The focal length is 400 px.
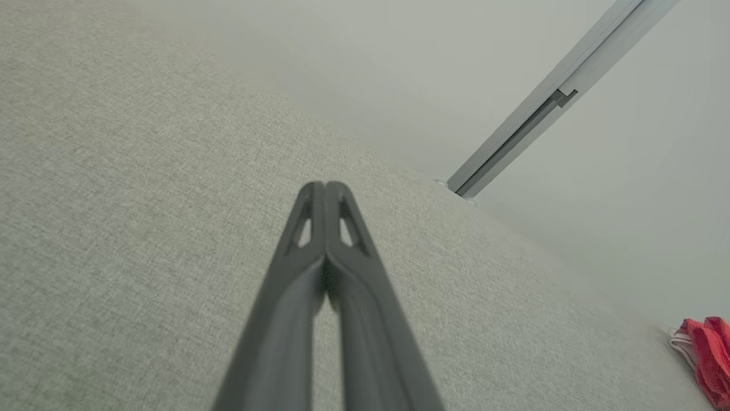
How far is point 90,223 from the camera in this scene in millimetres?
193

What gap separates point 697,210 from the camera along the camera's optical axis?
2.542 ft

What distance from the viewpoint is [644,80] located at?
2.140 ft

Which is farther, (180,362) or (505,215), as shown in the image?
(505,215)

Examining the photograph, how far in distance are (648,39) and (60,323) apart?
78.8 cm

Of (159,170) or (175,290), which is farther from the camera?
(159,170)

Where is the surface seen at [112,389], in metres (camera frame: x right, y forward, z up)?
(-0.100, 0.156, -0.073)

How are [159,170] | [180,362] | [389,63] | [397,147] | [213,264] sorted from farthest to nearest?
[397,147] → [389,63] → [159,170] → [213,264] → [180,362]

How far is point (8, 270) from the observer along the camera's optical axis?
0.523ft

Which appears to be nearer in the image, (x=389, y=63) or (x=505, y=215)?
(x=389, y=63)

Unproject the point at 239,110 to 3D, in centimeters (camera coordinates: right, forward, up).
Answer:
(-11.1, 34.1, 8.4)

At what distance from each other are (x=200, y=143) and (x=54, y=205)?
4.20 inches

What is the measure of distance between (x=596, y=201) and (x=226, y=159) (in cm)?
74.2

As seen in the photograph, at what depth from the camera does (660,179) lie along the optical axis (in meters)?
0.749

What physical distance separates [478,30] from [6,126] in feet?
2.052

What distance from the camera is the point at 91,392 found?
5.98 inches

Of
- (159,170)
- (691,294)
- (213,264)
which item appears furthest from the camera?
(691,294)

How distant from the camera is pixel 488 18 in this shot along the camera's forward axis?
624 millimetres

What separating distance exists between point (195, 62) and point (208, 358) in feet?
0.955

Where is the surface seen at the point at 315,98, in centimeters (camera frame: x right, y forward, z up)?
(-9.3, 73.0, 20.0)

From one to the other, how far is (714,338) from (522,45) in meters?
0.461

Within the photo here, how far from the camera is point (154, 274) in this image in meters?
0.196

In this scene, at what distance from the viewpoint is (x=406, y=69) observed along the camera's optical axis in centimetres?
68.4
